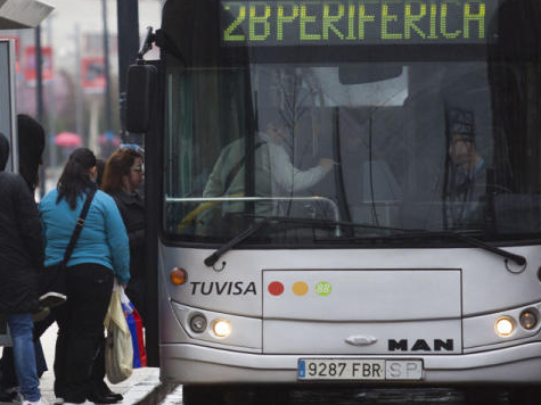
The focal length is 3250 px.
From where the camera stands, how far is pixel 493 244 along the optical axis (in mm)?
18298

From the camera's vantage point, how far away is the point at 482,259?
18282mm

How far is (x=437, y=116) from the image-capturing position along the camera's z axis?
18.4 m

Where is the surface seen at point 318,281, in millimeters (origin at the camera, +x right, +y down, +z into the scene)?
(271, 448, 18411)

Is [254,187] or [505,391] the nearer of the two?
[254,187]

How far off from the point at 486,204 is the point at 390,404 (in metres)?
3.67

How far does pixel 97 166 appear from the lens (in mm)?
23877

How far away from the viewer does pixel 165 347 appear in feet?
62.0

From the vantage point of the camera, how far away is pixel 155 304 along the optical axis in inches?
755

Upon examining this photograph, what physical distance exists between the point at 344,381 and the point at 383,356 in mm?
261

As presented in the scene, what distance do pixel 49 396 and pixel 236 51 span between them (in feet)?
13.3

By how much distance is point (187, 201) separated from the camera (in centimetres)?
1873

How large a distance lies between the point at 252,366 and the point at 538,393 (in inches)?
85.6

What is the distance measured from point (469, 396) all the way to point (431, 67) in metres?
4.46

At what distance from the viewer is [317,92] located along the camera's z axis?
60.9 feet

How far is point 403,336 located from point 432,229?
0.63 m

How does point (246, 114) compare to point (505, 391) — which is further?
point (505, 391)

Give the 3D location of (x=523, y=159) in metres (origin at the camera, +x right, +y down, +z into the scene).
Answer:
(1.43, -0.24, 18.46)

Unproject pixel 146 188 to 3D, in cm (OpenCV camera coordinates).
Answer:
(-72, -8, 1896)

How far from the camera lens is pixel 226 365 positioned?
18499 millimetres
